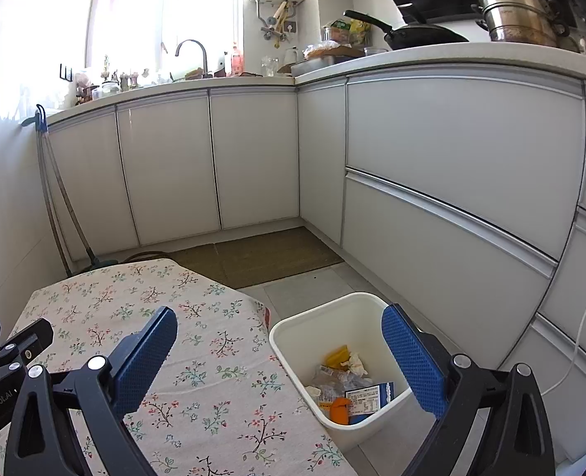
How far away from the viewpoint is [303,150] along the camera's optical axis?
1.120m

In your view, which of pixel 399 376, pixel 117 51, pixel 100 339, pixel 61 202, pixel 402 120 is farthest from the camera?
pixel 117 51

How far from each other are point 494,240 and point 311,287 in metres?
0.643

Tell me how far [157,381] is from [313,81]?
1063 millimetres

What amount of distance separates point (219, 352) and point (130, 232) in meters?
0.901

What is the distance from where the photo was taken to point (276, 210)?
1.245m

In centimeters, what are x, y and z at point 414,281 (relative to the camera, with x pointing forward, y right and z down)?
(64.9, 33.9, 11.9)

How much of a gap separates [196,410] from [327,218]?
0.889 meters

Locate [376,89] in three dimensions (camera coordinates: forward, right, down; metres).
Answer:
(0.610, 0.244, -0.422)

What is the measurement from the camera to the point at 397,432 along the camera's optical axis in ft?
1.358

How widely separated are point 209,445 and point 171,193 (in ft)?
3.254

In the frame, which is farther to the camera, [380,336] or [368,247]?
[368,247]

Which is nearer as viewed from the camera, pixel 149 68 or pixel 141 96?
pixel 141 96

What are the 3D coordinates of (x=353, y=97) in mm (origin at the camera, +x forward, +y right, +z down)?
(714, 198, -449)

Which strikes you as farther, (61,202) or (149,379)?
(61,202)

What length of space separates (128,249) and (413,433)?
1.261 metres

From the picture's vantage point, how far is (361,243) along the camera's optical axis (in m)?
0.858

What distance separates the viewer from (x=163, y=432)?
8.48 inches

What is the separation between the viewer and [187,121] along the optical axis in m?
0.903

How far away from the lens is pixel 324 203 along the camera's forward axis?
3.443 feet

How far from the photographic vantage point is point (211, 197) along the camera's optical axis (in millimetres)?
1083

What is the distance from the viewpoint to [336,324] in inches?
18.56

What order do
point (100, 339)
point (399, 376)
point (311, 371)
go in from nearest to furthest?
point (100, 339) → point (399, 376) → point (311, 371)
